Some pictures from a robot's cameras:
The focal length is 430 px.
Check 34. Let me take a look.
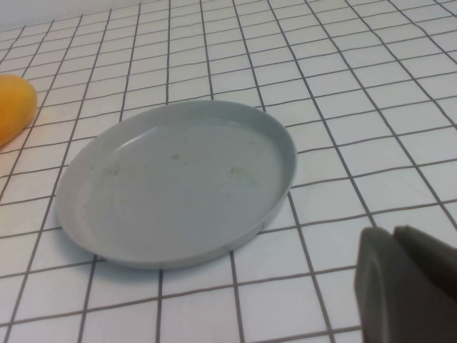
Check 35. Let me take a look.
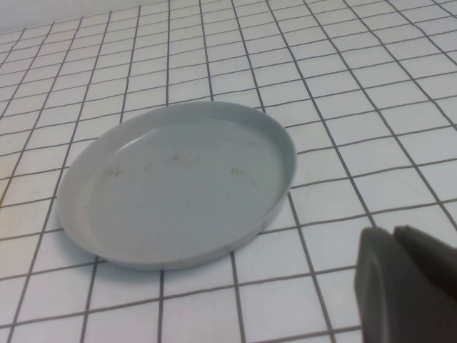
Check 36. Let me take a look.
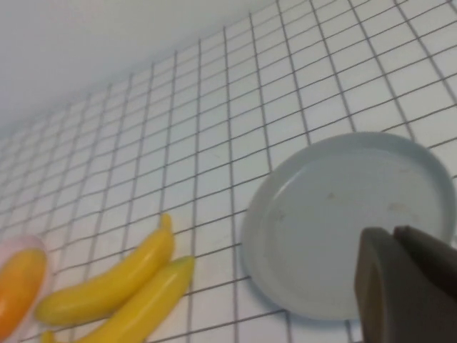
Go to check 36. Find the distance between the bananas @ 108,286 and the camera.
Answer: 18.7 inches
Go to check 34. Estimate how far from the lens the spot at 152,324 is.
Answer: 10.8 inches
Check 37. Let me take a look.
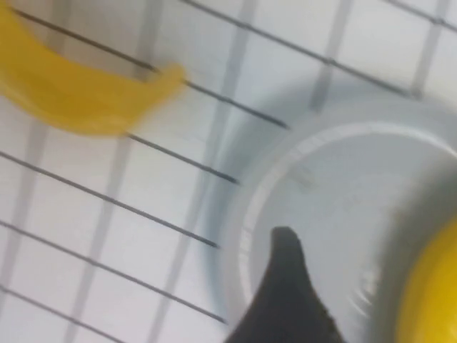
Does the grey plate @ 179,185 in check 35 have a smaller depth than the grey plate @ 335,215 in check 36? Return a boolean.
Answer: true
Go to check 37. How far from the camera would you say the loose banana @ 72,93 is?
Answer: 10.0 inches
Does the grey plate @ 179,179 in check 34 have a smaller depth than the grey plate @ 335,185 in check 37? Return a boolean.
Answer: false
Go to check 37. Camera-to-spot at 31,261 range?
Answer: 11.1 inches
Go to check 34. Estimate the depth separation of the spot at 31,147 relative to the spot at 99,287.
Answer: 6.5 inches
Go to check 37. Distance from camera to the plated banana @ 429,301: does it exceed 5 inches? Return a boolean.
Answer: true
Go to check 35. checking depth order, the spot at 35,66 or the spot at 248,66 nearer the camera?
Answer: the spot at 248,66
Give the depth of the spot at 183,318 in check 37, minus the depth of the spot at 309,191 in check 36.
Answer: -7.4 inches
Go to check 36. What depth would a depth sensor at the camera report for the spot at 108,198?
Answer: 26.3 inches
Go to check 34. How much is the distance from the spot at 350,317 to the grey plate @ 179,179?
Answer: 7.2 inches
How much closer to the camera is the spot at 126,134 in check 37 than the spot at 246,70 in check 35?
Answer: 9.8 inches
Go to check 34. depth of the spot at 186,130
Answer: 16.9 inches
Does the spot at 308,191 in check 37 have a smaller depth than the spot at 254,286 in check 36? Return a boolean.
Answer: true
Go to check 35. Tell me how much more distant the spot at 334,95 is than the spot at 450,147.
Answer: 3.5 inches
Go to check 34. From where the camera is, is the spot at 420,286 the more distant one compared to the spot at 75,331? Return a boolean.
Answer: false
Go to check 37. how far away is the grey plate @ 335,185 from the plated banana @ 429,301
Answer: 3.1 inches
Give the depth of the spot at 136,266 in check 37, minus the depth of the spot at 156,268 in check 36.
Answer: -8.2 inches
